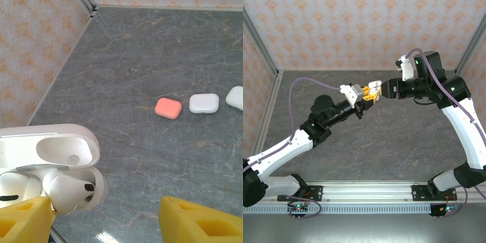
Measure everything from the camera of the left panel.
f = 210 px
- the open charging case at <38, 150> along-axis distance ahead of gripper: 1.2cm
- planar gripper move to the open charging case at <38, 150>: left by 3.0cm / up by 2.1cm
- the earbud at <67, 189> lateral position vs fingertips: left by 1.7cm
